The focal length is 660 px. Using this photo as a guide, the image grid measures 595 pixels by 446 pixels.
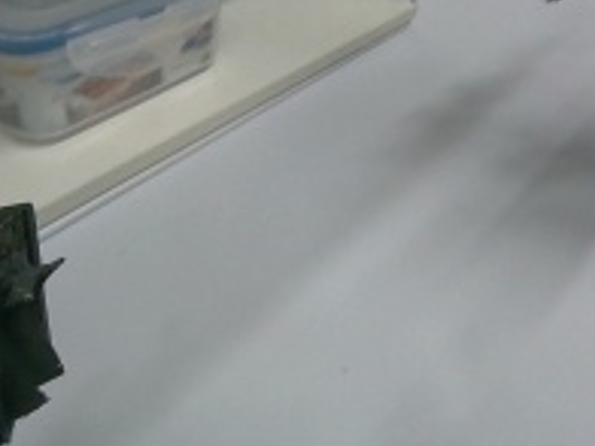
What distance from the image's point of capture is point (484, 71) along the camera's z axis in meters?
0.39

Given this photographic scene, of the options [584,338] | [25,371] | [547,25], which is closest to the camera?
[25,371]

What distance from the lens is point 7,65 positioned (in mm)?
239

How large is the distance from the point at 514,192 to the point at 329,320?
124 mm

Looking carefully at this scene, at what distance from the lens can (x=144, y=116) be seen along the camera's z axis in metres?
0.29

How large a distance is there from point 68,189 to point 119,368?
0.254 ft

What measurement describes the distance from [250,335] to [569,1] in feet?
1.32

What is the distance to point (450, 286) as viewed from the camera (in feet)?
0.84

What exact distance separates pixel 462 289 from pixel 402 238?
3.4cm

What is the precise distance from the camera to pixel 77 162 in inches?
10.39

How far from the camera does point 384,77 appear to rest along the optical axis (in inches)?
14.66

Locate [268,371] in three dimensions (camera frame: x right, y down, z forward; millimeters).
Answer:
(-9, 49, 218)

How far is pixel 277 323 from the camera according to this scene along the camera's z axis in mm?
233

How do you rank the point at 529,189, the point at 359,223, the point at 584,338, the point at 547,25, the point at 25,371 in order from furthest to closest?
the point at 547,25
the point at 529,189
the point at 359,223
the point at 584,338
the point at 25,371

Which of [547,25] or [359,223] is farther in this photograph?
[547,25]

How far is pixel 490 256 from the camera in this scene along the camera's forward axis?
0.891 feet

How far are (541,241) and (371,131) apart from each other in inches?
3.87

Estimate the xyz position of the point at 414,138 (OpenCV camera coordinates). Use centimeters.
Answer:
(5.9, -4.3, 33.1)

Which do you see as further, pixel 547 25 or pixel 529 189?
pixel 547 25

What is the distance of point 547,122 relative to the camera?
0.36 m

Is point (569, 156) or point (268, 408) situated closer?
point (268, 408)

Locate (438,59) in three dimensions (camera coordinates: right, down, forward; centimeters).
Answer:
(8.6, -10.0, 39.7)

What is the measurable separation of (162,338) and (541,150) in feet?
0.72
